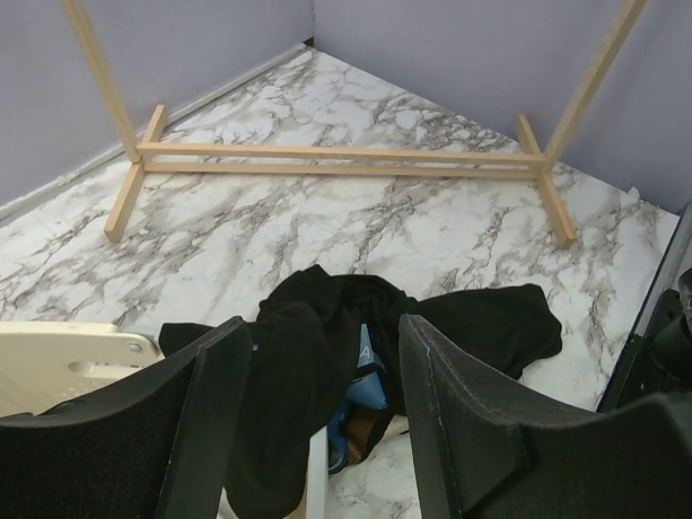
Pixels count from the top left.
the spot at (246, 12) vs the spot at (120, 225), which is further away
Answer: Of the pair the spot at (246, 12) and the spot at (120, 225), the one farther out is the spot at (246, 12).
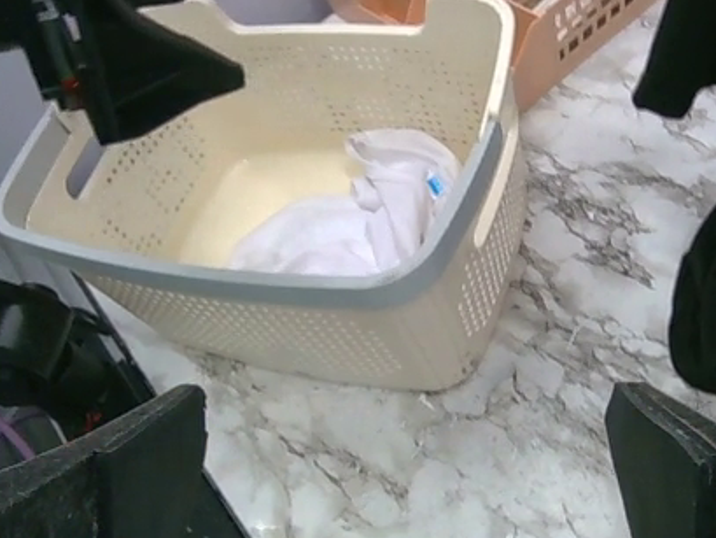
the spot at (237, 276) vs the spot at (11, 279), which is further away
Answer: Of the pair the spot at (237, 276) and the spot at (11, 279), the one farther out is the spot at (11, 279).
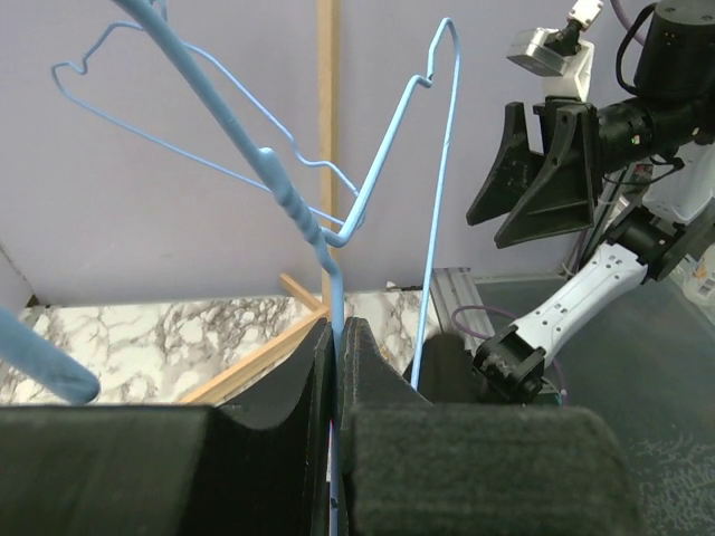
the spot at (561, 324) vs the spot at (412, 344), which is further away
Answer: Of the pair the spot at (561, 324) and the spot at (412, 344), the one farther out is the spot at (412, 344).
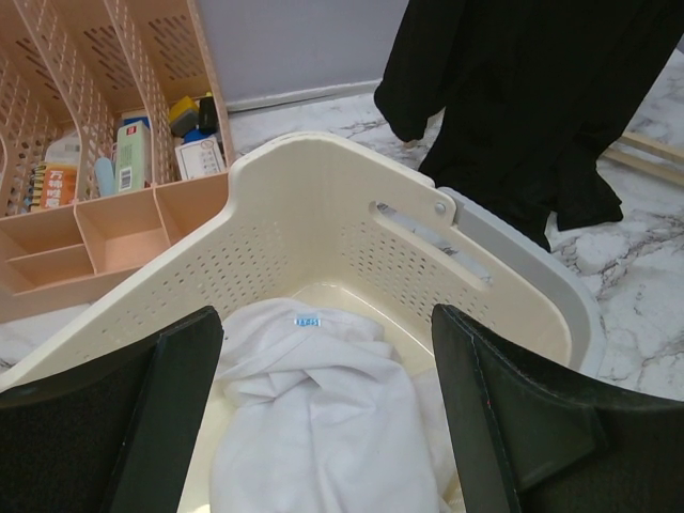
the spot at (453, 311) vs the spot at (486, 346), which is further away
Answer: Of the pair the spot at (453, 311) and the spot at (486, 346), the one farther out is the spot at (453, 311).
